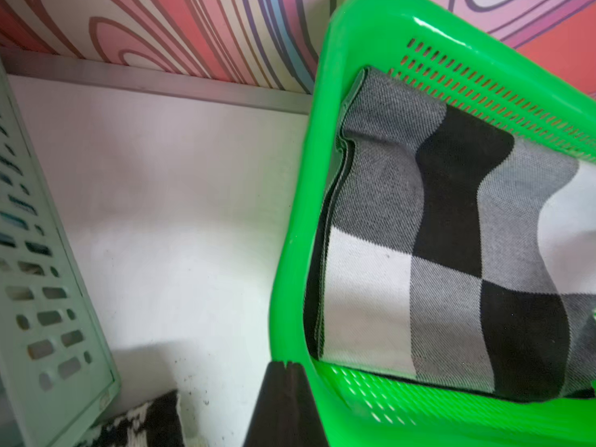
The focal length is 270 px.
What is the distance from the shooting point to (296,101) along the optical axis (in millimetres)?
276

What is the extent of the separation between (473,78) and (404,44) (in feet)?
0.204

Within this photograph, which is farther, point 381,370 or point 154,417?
point 381,370

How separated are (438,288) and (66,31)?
34.2 centimetres

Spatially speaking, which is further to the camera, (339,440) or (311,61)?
(311,61)

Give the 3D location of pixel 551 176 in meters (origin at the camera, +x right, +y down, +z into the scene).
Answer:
(0.238, -0.041, 0.268)

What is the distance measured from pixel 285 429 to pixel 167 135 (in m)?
0.211

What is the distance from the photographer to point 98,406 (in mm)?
129

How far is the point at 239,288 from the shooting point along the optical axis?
205 millimetres

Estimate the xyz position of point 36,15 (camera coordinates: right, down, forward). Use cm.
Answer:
(-18.5, -13.8, 18.2)

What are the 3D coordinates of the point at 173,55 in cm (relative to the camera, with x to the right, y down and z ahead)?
(-10.7, -13.4, 22.6)

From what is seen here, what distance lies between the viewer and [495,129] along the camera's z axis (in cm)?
24.4

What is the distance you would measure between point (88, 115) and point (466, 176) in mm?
306

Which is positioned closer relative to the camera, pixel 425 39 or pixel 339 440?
pixel 339 440

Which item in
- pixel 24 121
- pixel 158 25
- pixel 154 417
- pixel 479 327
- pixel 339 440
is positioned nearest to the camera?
pixel 339 440

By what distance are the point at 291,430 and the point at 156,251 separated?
0.536 feet

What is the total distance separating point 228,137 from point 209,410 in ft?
0.638

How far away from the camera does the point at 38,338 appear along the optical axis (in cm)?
10.8

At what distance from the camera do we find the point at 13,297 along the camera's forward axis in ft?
0.337

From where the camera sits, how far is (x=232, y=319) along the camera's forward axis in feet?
0.649

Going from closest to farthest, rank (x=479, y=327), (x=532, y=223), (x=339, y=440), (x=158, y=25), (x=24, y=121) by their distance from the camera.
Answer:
(x=339, y=440) → (x=24, y=121) → (x=158, y=25) → (x=479, y=327) → (x=532, y=223)

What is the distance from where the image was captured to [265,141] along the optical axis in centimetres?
24.1

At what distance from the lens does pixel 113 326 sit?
0.560 ft
